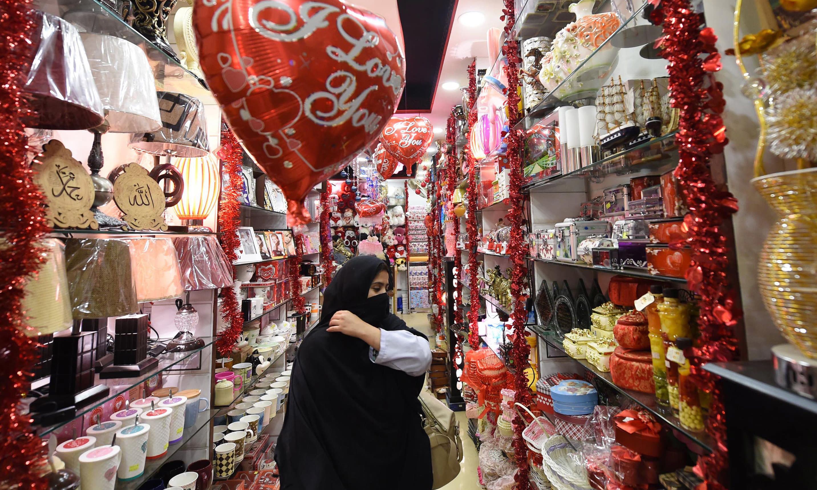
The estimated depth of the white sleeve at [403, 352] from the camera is 135.2 cm.
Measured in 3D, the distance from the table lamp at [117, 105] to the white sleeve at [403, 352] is 101.6 cm.
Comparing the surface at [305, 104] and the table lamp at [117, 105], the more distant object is the table lamp at [117, 105].
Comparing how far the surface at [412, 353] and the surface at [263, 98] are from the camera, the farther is the surface at [412, 353].
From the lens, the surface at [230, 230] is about 187.4 cm away.
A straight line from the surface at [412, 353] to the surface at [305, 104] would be 84.4 cm long.
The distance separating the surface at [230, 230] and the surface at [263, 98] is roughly 120.1 cm.
